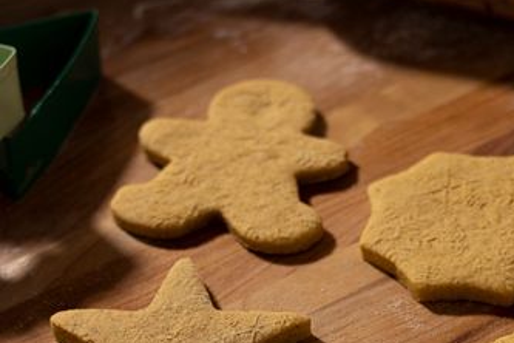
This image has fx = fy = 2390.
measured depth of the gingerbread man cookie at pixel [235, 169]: 77.5 cm
